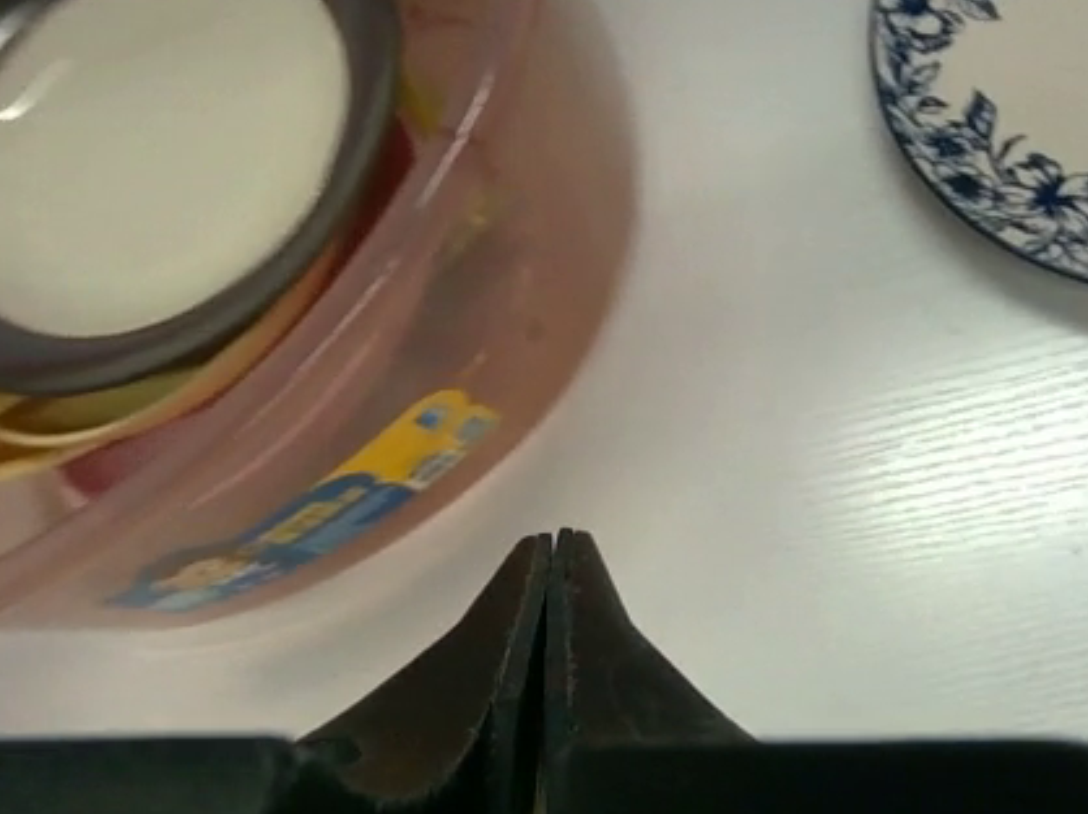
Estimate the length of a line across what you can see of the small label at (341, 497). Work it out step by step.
True size ~ 13.7 cm
Edge pixels: (156, 610), (488, 409)
Size in pixels = sqrt((488 - 156)**2 + (610 - 409)**2) = 388 px
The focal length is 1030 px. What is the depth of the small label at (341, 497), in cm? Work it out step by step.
Depth = focal length * true size / size in pixels = 1030 * 13.7 / 388 = 36.4 cm
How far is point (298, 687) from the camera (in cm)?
40.4
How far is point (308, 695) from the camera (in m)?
0.40
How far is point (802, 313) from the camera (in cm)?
36.8
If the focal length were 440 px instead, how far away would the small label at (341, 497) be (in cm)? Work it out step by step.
Depth = focal length * true size / size in pixels = 440 * 13.7 / 388 = 15.5 cm
